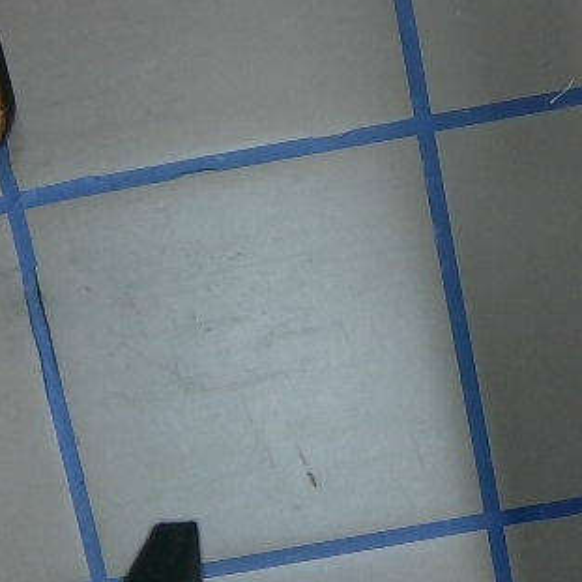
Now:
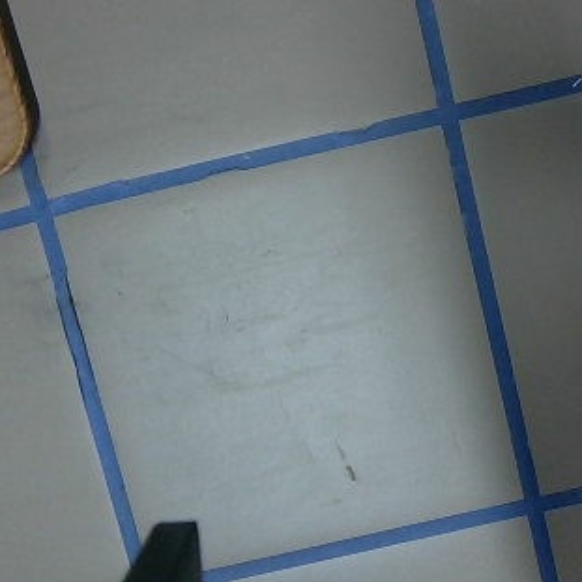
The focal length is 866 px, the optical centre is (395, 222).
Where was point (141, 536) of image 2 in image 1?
[102, 533]
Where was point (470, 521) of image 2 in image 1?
[429, 532]
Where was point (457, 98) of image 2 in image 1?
[434, 109]
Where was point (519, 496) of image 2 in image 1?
[479, 510]
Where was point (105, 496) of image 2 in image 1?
[65, 492]
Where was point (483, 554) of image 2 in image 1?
[441, 567]
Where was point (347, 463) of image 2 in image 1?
[308, 469]
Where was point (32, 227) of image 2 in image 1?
[3, 218]
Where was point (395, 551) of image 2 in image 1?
[353, 559]
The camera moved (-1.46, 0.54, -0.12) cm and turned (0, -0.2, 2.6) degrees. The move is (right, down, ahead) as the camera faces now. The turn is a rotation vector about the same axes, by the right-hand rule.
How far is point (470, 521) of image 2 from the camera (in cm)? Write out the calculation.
In image 1: (429, 532)
Lens distortion: small
Without the rotation = (429, 532) rotated by (0, 0.2, -2.6) degrees = (446, 530)
Disparity in x = 446 - 470 = -24 px
Pixels from centre = 446 - 395 = 51 px
Depth = (focal length * move right - pixels from centre * move ahead) / disparity = (866 * (-1.46) - 51 * (-0.12)) / (-24) = (-1264.36 - (-6.12)) / (-24) = -1258.24 / (-24) = 52.4 cm
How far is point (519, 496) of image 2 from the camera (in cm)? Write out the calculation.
In image 1: (479, 510)
Lens distortion: small
Without the rotation = (479, 510) rotated by (0, 0.2, -2.6) degrees = (495, 506)
Disparity in x = 495 - 519 = -24 px
Pixels from centre = 495 - 395 = 100 px
Depth = (focal length * move right - pixels from centre * move ahead) / disparity = (866 * (-1.46) - 100 * (-0.12)) / (-24) = (-1264.36 - (-12)) / (-24) = -1252.36 / (-24) = 52.2 cm
